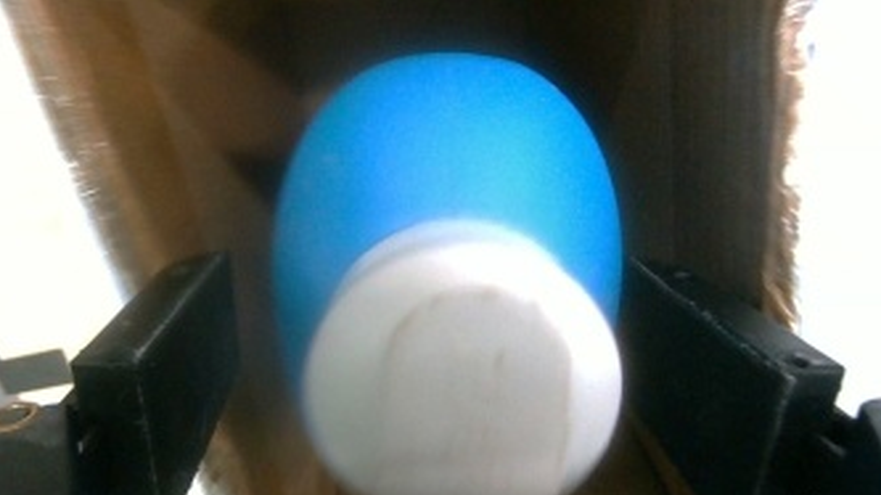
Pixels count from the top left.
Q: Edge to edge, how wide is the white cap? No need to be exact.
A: Maybe 3 cm.
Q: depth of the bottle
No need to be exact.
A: Close to 6 cm.
